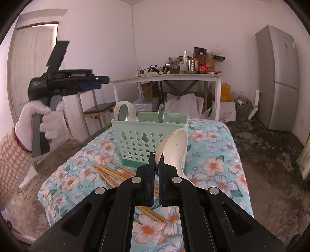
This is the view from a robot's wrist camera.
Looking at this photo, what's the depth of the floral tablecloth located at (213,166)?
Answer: 0.276 meters
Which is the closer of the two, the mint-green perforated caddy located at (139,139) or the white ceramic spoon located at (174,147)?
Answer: the white ceramic spoon
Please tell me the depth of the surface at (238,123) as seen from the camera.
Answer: 1.559 meters
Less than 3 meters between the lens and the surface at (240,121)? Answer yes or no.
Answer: yes
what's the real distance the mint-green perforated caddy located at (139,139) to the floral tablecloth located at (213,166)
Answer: 0.199 meters
